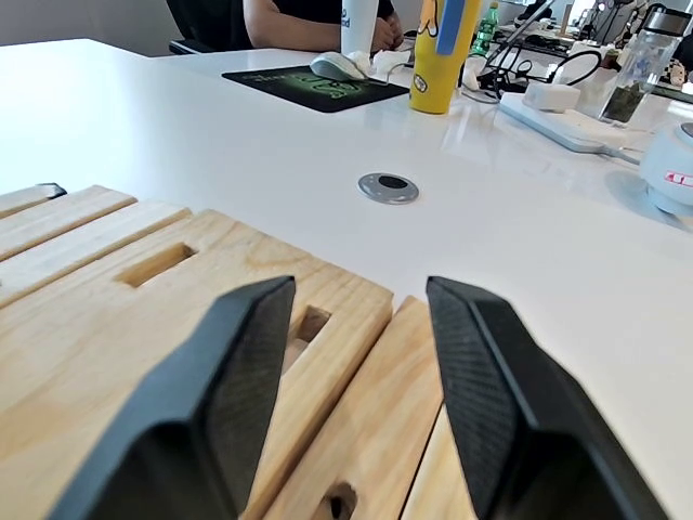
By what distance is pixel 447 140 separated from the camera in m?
0.445

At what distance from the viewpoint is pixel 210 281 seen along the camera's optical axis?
0.159 meters

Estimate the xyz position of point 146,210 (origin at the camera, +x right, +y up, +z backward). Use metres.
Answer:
(-0.125, 0.039, -0.200)

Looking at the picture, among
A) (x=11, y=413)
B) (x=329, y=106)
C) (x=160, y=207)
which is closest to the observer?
(x=11, y=413)

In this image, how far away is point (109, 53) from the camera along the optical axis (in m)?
0.599

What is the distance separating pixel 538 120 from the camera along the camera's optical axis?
519 mm

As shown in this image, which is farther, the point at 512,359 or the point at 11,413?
the point at 11,413

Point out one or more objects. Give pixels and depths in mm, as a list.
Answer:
- board (107, 315): 138 mm

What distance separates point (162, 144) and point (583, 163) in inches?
20.07

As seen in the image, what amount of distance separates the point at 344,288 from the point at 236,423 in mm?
105

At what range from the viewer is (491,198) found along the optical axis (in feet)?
1.060

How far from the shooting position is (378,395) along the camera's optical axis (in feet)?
0.418

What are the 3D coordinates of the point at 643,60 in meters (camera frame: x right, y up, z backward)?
(0.512, 0.378, -0.565)

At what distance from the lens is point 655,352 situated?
0.191m

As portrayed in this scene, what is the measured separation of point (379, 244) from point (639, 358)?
169mm

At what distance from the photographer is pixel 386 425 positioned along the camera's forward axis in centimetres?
11.9

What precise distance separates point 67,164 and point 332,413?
0.325 m

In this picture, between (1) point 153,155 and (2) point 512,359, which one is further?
(1) point 153,155
